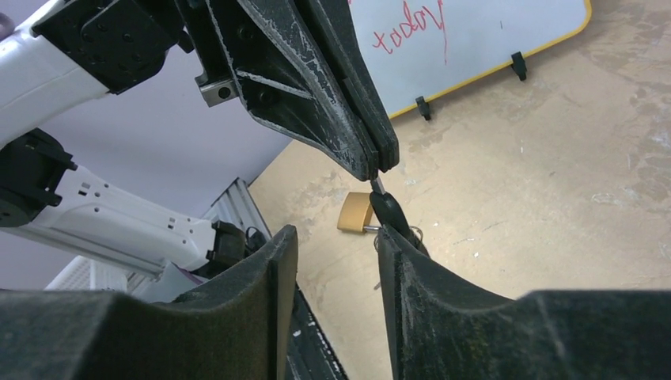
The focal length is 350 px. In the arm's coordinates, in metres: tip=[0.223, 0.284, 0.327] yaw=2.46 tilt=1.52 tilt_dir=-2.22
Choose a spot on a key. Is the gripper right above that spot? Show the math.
Key: pixel (388, 210)
Where the gripper would land: (504, 352)
Gap right in the picture ~ 0.023 m (measured in the arm's xy plane; from this camera angle, the point appears left of the landing spot)
Gap up in the picture ~ 0.003 m
Picture right, in the arm's axes = (cos(yaw), sin(yaw)) = (cos(2.46), sin(2.46)) = (-0.777, 0.630)
Picture up, in the arm's axes = (-sin(yaw), cos(yaw)) = (-0.630, -0.777)
Move = gap right * picture right + gap up * picture up = 0.023 * (-0.777, 0.630) + 0.003 * (-0.630, -0.777) = (-0.020, 0.012) m
New position = tip + move = (0.223, 0.284) + (-0.020, 0.012) = (0.203, 0.296) m
Length of the move = sqrt((-0.020)**2 + 0.012**2) = 0.023 m
Lined up (within 0.02 m)? 0.023 >= 0.02, so no
